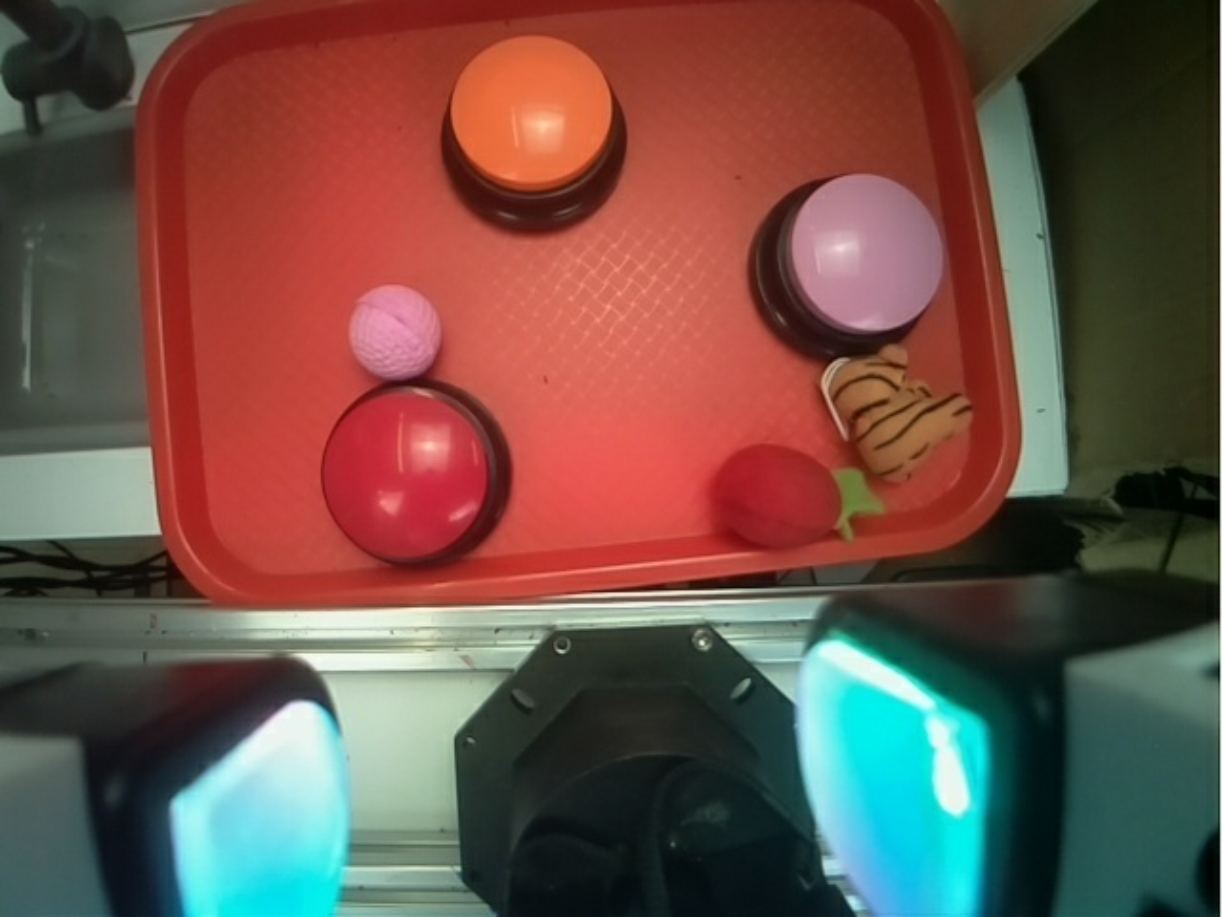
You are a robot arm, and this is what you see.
<question>How wide do my fingers need to spread to hold the fuzzy red ball at x=776, y=495, in cm? Round it.</question>
<answer>6</answer>
<question>What's the range from the camera to the striped tiger toy, in cm? Round it.</question>
<answer>27</answer>
<question>Check whether the small light-pink dimpled ball at x=394, y=333 measures more than 9 centimetres from side to side. (Y/N)</question>
<answer>N</answer>
<question>Length of the straight line joining the orange-topped button at x=533, y=117 and the red-topped button at x=409, y=470, in cm? Round it.</question>
<answer>16</answer>
